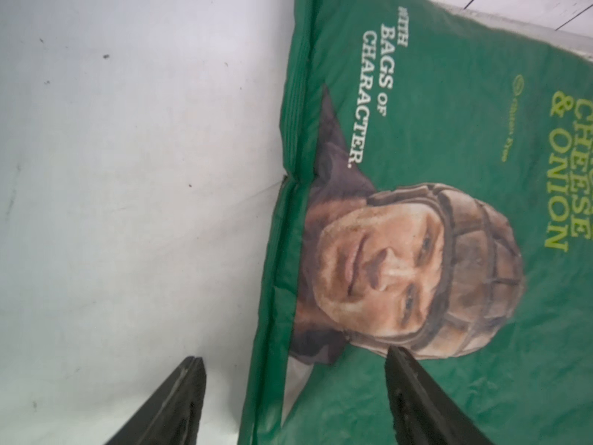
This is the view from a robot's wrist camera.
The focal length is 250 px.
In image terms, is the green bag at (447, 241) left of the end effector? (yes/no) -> no
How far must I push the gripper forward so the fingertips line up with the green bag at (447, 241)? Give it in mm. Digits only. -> 30
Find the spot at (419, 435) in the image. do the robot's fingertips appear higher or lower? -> higher
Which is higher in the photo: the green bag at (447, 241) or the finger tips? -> the green bag at (447, 241)
